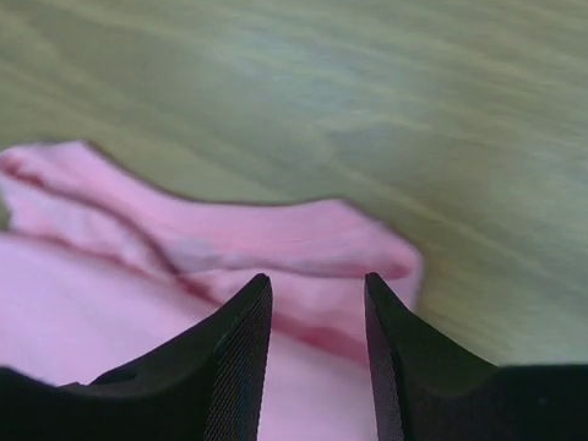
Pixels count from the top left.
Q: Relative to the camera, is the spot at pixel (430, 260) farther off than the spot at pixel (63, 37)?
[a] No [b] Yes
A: a
